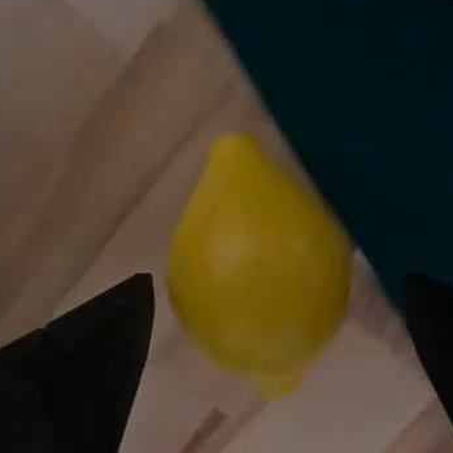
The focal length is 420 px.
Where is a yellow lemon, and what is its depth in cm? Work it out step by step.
Position in the image: (257, 274)
Edge pixels: (181, 212), (339, 326)
Apparent size = sqrt((339 - 181)^2 + (326 - 212)^2) = 195 px
True size ≈ 5.2 cm
Distance from the camera = focal length * true size / apparent size = 420 * 5.2 / 195 = 11.2 cm
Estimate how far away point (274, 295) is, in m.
0.105
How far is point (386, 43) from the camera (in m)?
0.108
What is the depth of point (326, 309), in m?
0.108
